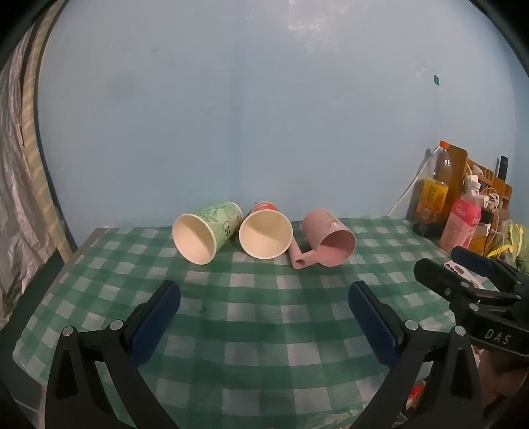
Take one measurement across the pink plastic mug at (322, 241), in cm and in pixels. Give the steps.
Physical size ≈ 10.2 cm
Edge pixels: (300, 268), (340, 221)
Apparent size = √((340 - 300)² + (268 - 221)²) = 62 px
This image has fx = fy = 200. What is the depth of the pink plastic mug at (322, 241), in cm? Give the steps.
Distance from the camera = focal length · physical size / apparent size = 200 · 10.2 / 62 = 32.9 cm
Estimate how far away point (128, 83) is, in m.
0.271
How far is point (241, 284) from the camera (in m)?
0.287
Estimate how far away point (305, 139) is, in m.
0.389
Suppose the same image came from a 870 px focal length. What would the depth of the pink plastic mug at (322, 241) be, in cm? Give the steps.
Distance from the camera = focal length · physical size / apparent size = 870 · 10.2 / 62 = 143.1 cm
